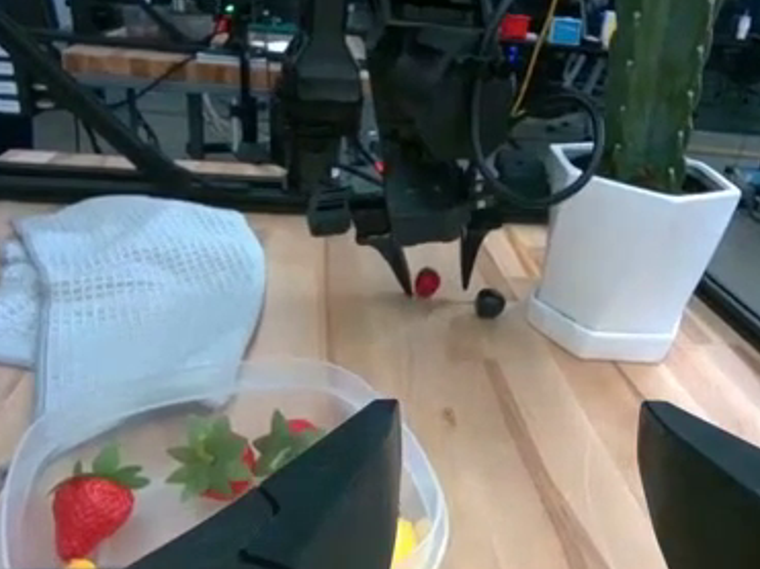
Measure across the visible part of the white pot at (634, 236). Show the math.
Actual span ~ 12.8 cm
Edge pixels: (576, 353), (652, 190)
Apparent span = sqrt((652 - 576)**2 + (353 - 190)**2) = 180 px
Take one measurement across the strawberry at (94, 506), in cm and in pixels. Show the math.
Actual span ~ 3.1 cm
Edge pixels: (66, 479), (117, 529)
Apparent span = sqrt((117 - 66)**2 + (529 - 479)**2) = 71 px
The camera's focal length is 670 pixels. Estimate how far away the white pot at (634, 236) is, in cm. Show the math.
Distance from the camera = focal length * actual span / apparent span = 670 * 12.8 / 180 = 47.6 cm
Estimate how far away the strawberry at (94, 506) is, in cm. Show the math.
Distance from the camera = focal length * actual span / apparent span = 670 * 3.1 / 71 = 29.3 cm
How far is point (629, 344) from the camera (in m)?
0.48
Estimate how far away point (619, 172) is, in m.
0.46
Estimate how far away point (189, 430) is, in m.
0.33
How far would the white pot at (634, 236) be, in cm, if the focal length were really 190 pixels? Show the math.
Distance from the camera = focal length * actual span / apparent span = 190 * 12.8 / 180 = 13.5 cm
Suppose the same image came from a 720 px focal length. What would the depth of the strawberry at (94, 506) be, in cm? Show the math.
Distance from the camera = focal length * actual span / apparent span = 720 * 3.1 / 71 = 31.4 cm
